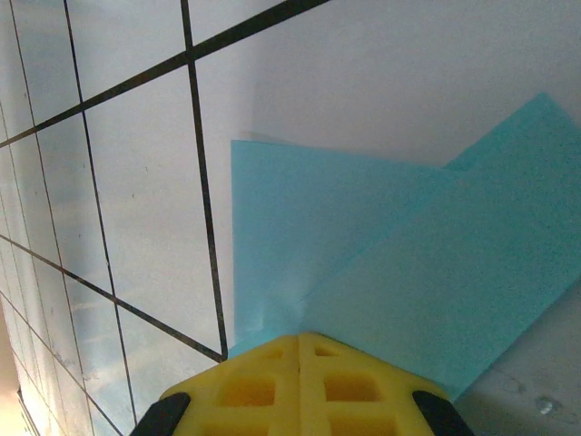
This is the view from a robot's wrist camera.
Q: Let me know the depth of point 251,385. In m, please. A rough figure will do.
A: 0.07 m.
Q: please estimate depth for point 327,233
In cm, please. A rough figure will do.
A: 8 cm.
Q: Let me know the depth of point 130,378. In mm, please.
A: 197 mm.
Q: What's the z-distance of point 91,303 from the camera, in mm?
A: 224 mm.
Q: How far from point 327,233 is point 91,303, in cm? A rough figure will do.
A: 20 cm.
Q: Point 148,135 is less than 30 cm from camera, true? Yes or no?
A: Yes.
